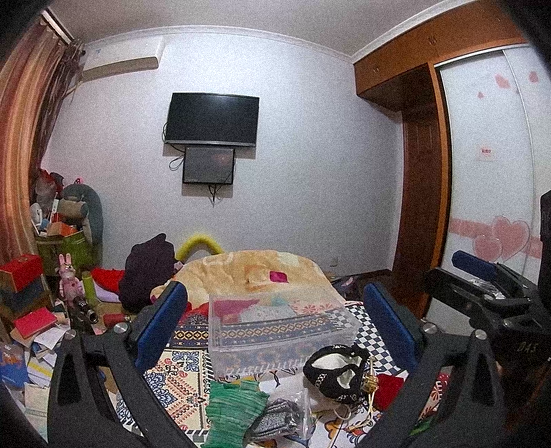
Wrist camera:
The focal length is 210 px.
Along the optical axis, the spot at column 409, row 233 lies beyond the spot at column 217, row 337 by 6 ft.
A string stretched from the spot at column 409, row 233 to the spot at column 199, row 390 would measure 8 ft.
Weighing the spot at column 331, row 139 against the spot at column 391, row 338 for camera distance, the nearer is the spot at column 391, row 338.
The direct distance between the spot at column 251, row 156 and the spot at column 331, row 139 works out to 3 ft.
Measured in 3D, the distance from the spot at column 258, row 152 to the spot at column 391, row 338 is 6 ft.
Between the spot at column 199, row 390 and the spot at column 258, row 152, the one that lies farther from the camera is the spot at column 258, row 152.
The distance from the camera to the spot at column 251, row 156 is 6 ft.
